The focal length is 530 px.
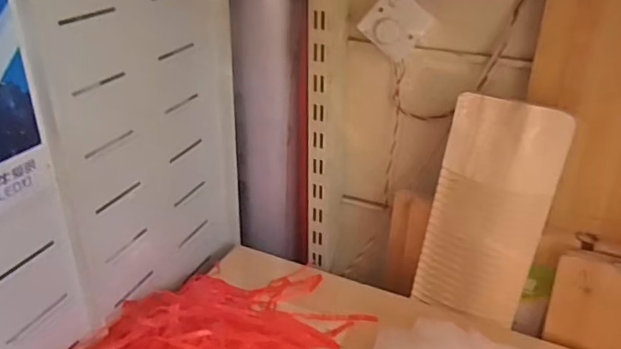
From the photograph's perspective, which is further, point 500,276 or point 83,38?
point 500,276

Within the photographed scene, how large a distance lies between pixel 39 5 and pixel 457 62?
22.02 inches

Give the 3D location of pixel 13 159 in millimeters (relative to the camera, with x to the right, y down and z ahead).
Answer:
(-304, -15, 541)

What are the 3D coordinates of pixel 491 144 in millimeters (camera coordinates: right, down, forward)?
(251, -41, 733)

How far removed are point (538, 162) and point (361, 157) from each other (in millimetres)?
324

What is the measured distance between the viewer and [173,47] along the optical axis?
2.437 feet

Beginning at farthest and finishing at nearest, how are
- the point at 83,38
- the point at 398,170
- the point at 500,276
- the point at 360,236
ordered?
the point at 360,236, the point at 398,170, the point at 500,276, the point at 83,38

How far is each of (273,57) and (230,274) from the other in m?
0.41

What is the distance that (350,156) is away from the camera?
0.97m

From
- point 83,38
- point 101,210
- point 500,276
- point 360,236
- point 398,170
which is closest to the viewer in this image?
point 83,38

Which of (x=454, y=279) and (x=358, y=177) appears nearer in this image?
(x=454, y=279)

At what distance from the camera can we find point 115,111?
2.164 ft

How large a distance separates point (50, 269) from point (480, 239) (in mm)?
576

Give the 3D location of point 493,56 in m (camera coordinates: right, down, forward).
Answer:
(0.266, -0.173, 0.770)

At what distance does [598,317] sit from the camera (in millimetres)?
726

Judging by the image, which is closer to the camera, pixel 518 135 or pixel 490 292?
pixel 518 135

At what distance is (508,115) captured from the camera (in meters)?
0.72

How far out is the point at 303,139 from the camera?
890 mm

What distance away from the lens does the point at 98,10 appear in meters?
0.60

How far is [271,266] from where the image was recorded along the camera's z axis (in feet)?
3.37

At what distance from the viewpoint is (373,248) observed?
954 millimetres

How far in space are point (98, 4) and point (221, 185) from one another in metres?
0.41

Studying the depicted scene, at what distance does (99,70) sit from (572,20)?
599 millimetres
